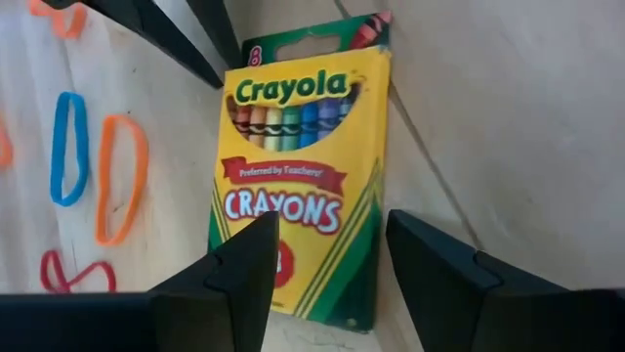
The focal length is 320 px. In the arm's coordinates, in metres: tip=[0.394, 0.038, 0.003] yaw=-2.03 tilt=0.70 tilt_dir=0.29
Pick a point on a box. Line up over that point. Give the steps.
Box: pixel (297, 196)
Where the gripper would land: (344, 228)
Gap right in the picture ≈ -0.018 m
Gap up in the picture ≈ 0.012 m
Picture right, in the arm's axes = (cos(yaw), sin(yaw)) = (cos(-2.03), sin(-2.03)) = (-0.443, -0.896)
Picture up, in the arm's axes = (-sin(yaw), cos(yaw)) = (0.896, -0.443)
Move = gap right · picture right + gap up · picture up = -0.018 · (-0.443, -0.896) + 0.012 · (0.896, -0.443) = (0.019, 0.011) m
Target = tip + move = (0.394, 0.038) + (0.019, 0.011) = (0.413, 0.049) m
Length of the move = √(0.019² + 0.011²) = 0.022 m
Already lined up (within 0.02 m)? 0.022 ≥ 0.02, so no
